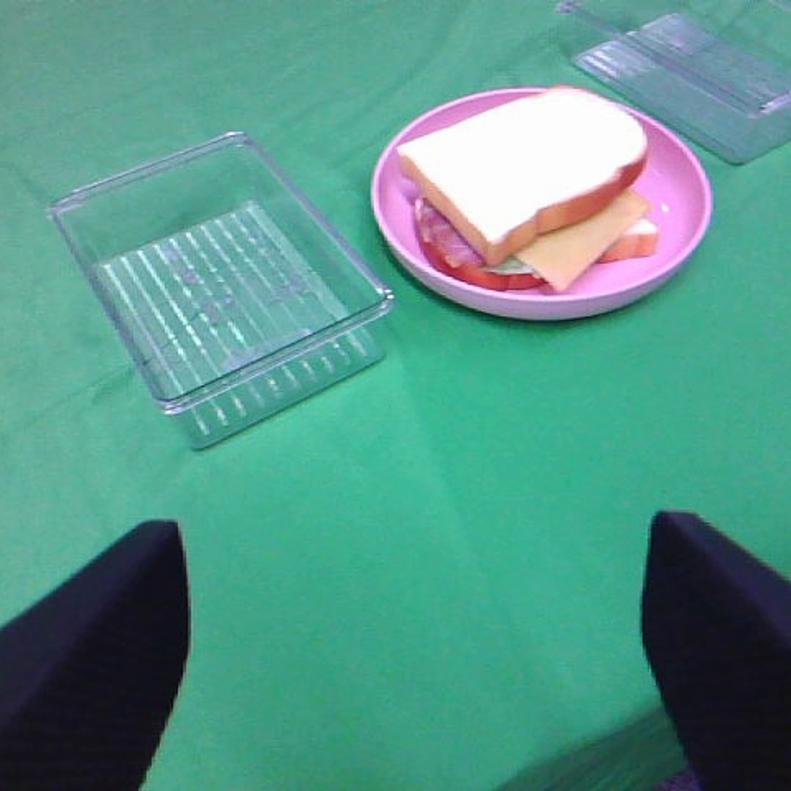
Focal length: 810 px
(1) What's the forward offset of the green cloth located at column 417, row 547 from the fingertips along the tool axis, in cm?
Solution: 23.2 centimeters
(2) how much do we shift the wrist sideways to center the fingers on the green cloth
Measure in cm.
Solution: Right 0.6 centimeters
